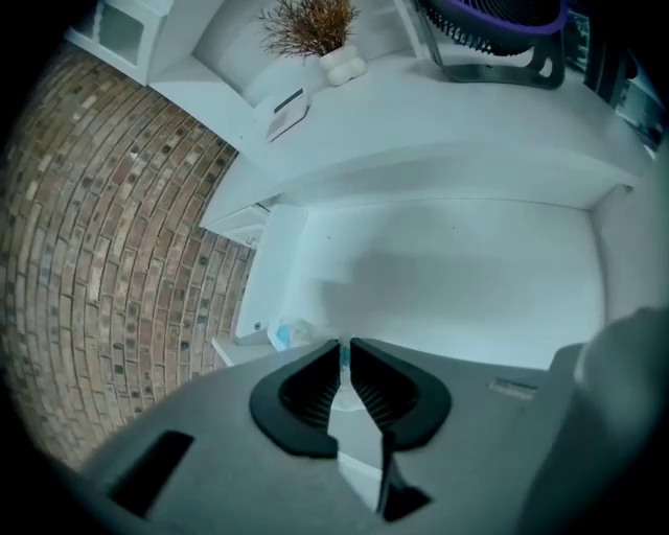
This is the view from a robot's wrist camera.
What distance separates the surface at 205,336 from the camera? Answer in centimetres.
Approx. 54.8 centimetres.
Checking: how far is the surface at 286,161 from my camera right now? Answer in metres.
Approx. 0.208 metres.
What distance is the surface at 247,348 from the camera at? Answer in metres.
Approx. 0.209 metres.
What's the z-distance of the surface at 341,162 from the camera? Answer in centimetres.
Approx. 13.9 centimetres.
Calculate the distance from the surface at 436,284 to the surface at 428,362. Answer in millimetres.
Approx. 131 millimetres.
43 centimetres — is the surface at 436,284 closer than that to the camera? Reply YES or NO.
YES.
